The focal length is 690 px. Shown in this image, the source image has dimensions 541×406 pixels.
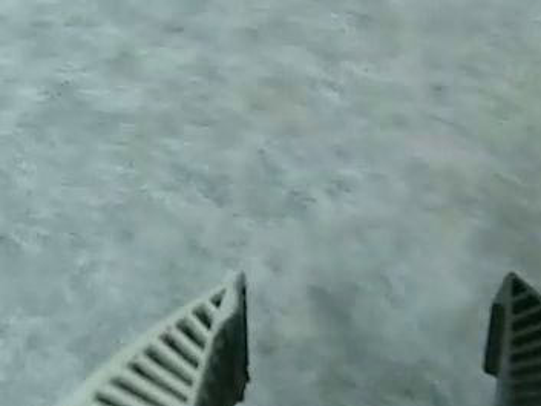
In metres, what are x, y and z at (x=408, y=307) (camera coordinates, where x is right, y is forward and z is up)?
(0.036, 0.180, -0.027)

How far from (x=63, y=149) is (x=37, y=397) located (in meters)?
0.065

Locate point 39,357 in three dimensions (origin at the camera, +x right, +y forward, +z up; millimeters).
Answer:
(-55, 173, -37)

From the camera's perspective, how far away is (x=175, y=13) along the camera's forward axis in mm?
210

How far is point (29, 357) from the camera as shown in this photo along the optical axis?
173 mm

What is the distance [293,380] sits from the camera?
173 millimetres

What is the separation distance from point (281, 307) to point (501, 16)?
11.8cm

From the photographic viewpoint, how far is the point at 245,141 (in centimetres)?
19.5

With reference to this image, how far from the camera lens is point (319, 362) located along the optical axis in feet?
0.572

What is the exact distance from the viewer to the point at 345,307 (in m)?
0.179

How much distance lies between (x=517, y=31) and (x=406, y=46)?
37mm

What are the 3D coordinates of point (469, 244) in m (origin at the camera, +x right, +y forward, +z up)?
(0.055, 0.187, -0.011)

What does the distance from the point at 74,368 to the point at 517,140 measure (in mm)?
136

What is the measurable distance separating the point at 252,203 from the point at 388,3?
0.080 metres

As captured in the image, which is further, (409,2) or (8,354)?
(409,2)

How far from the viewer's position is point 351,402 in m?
0.171

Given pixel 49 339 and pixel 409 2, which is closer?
pixel 49 339

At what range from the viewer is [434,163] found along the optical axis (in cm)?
19.6

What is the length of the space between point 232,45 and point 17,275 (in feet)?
0.286

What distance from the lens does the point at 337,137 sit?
19.7cm
